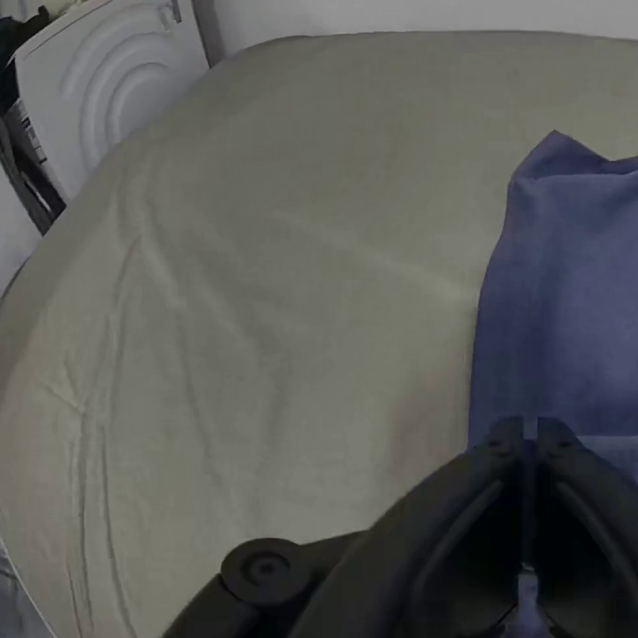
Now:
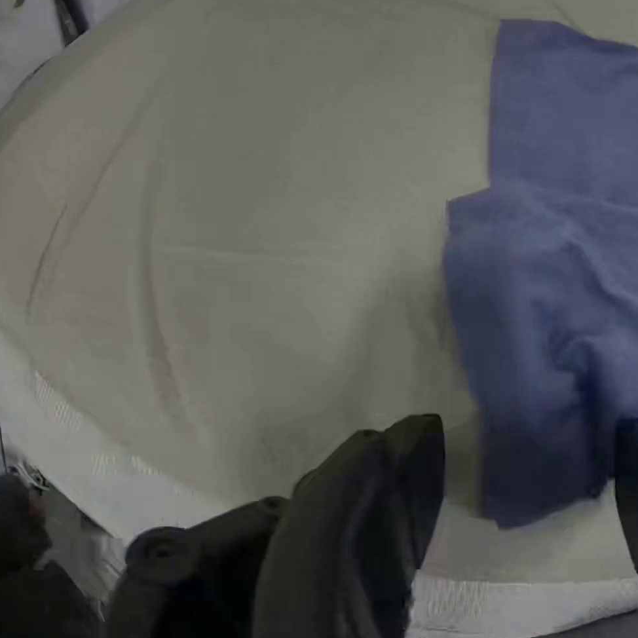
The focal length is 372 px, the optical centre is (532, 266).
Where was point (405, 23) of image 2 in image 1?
[293, 344]
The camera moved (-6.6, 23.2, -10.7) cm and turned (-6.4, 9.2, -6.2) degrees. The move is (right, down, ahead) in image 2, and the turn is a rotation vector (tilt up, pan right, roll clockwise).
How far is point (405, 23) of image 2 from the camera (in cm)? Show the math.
Match in image 1: (293, 344)
Lens distortion: too large to triangulate
Depth ≈ 28.2 cm
